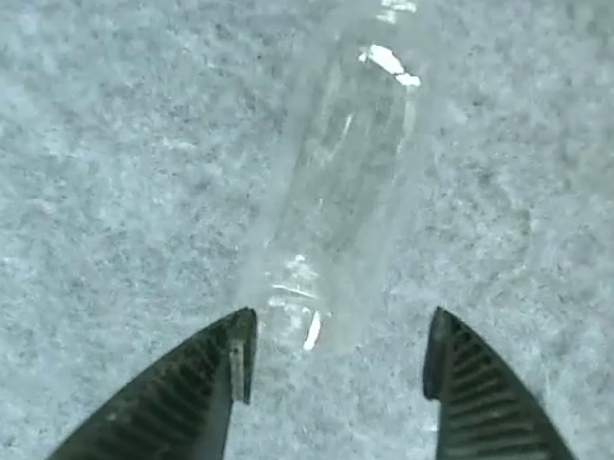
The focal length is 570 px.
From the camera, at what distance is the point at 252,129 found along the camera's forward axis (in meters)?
0.182

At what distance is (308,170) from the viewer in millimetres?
185

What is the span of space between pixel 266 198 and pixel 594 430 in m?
0.146

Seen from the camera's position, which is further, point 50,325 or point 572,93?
point 50,325

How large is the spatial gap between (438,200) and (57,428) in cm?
16.2

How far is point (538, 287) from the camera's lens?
195mm

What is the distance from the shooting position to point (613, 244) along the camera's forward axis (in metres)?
0.190

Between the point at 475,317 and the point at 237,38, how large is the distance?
0.121 meters

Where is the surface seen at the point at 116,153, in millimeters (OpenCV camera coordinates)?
(-61, -25, 185)

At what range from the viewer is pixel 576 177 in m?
0.184

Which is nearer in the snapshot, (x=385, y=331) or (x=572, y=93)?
(x=572, y=93)

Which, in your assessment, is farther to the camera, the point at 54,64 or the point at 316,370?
the point at 316,370

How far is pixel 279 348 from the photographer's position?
0.670ft

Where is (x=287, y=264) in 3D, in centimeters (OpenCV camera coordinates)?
(-0.7, 1.2, 19.5)

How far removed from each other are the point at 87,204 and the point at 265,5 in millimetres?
86

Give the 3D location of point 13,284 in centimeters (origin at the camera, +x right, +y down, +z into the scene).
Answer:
(-10.1, 1.9, 19.9)

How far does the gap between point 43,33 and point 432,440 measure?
0.626ft

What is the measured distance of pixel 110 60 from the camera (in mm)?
177

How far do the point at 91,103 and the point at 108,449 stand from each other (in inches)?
5.02

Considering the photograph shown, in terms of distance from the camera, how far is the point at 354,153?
0.601 feet

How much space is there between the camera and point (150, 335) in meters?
0.204
